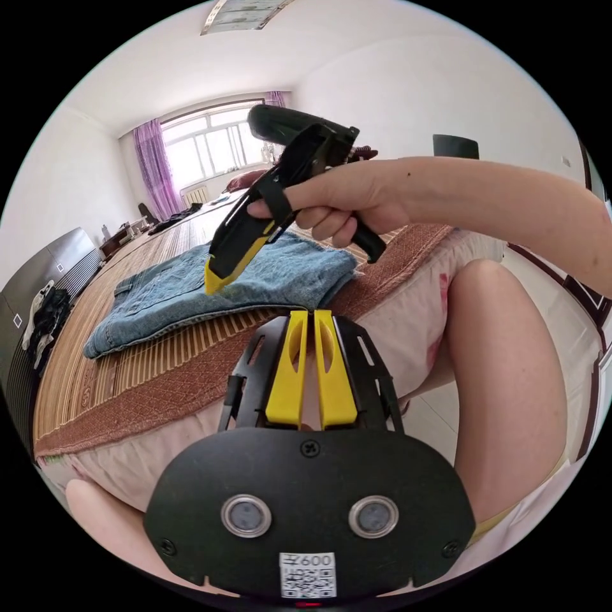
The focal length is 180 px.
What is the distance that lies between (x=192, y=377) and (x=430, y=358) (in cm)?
47.2

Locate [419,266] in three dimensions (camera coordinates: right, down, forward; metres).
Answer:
(0.222, -0.090, 0.319)

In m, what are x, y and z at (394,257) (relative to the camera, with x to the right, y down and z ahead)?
(0.180, -0.114, 0.347)

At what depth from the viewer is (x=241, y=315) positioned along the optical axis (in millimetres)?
327

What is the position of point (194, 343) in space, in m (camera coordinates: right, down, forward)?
(-0.221, 0.062, 0.299)

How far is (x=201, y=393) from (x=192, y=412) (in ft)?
0.11

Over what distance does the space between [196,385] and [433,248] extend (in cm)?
52.0

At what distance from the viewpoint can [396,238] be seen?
1.236 feet

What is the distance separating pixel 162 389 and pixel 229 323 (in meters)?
0.17

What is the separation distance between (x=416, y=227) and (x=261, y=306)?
40.7cm

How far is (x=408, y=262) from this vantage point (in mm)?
327

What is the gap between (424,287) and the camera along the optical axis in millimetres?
316

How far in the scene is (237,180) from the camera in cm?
188.3

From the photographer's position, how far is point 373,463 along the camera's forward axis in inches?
1.64

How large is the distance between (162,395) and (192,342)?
0.12 meters

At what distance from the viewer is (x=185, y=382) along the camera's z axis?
238 millimetres

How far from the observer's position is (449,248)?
1.180ft

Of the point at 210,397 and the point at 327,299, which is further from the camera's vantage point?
the point at 327,299

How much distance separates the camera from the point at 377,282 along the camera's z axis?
0.32 m

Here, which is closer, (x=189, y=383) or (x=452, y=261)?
(x=189, y=383)

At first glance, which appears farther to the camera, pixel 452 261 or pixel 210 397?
pixel 452 261
